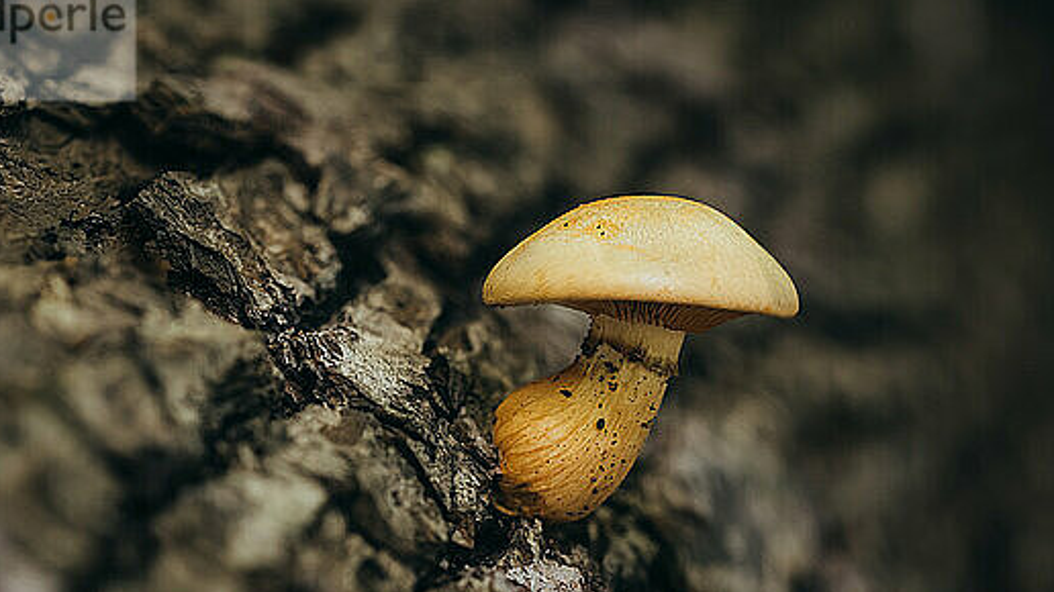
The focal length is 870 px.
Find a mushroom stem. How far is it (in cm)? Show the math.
Position in the image: (585, 417)
Opposite edges: (513, 513), (654, 325)
Apparent size = sqrt((654 - 513)^2 + (513 - 325)^2) = 235 px
Real size: about 3.6 cm
Distance from the camera = focal length * real size / apparent size = 870 * 3.6 / 235 = 13.3 cm
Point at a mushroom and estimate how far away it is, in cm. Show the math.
Position in the image: (624, 339)
Opposite edges: (505, 511), (701, 205)
Apparent size = sqrt((701 - 505)^2 + (511 - 205)^2) = 363 px
Real size: about 5.2 cm
Distance from the camera = focal length * real size / apparent size = 870 * 5.2 / 363 = 12.5 cm
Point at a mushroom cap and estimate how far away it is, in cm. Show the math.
Position in the image: (644, 262)
Opposite edges: (505, 258), (783, 270)
Apparent size = sqrt((783 - 505)^2 + (270 - 258)^2) = 278 px
Real size: about 3.7 cm
Distance from the camera = focal length * real size / apparent size = 870 * 3.7 / 278 = 11.6 cm
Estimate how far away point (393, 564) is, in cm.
11.3
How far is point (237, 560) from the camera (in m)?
0.100
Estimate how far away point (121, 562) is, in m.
0.094
